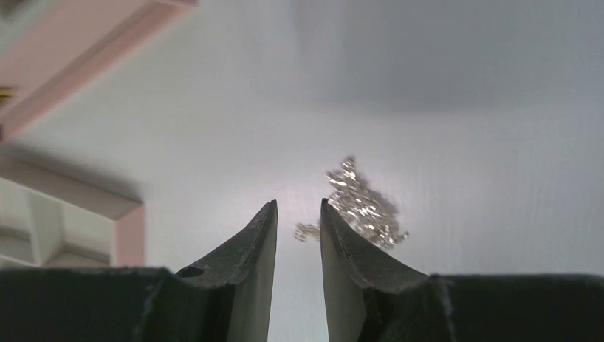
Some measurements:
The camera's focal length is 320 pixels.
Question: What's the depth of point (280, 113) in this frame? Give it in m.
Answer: 0.206 metres

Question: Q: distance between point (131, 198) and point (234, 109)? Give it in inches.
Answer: 5.0 inches

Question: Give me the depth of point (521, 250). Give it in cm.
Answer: 19.8 centimetres

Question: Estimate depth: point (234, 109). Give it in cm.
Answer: 21.3 centimetres

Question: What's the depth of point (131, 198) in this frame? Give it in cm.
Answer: 26.5 centimetres

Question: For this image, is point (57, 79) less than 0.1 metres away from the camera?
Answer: No

